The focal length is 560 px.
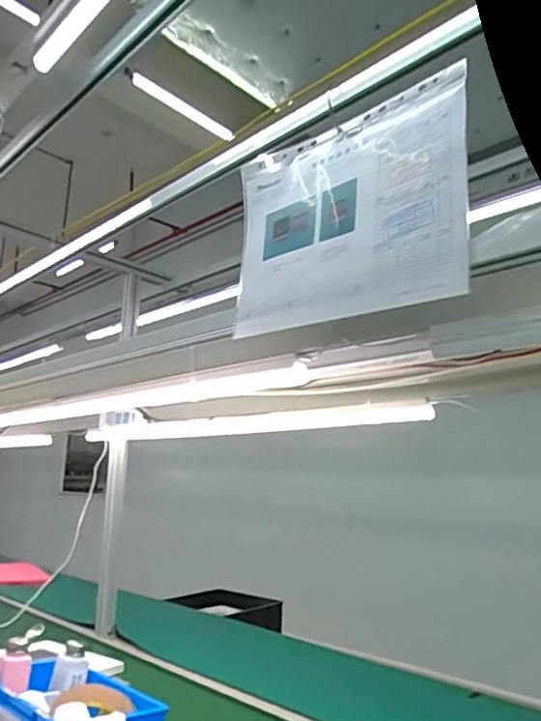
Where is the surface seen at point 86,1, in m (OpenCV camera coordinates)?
(-0.228, -0.445, 0.695)

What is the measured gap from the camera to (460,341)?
535 millimetres

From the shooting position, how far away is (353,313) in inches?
21.86

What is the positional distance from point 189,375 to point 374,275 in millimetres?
367

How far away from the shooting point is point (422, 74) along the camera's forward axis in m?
0.551

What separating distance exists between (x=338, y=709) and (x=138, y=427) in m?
0.887

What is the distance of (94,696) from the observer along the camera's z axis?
95.9 cm

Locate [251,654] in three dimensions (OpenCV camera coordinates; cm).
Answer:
(-5.5, 86.6, 165.0)

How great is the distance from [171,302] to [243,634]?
116.1 cm

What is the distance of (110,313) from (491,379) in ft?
5.912

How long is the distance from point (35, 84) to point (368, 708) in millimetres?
1409

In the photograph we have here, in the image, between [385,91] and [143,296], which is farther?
[143,296]

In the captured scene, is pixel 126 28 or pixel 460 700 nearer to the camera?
pixel 126 28

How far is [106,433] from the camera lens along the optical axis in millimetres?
1722

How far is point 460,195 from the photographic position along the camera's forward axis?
496 millimetres

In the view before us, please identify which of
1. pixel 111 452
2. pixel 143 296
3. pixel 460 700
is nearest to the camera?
pixel 460 700

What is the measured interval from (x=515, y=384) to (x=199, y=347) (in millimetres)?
494

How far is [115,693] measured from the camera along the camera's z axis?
978 millimetres

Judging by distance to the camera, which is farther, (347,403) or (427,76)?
(347,403)

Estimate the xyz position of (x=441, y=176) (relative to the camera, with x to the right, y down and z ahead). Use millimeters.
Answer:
(157, -168, 512)

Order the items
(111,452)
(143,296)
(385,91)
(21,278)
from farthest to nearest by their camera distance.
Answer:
(143,296), (111,452), (21,278), (385,91)

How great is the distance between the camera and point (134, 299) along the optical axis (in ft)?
6.771

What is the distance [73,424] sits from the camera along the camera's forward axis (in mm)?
1845
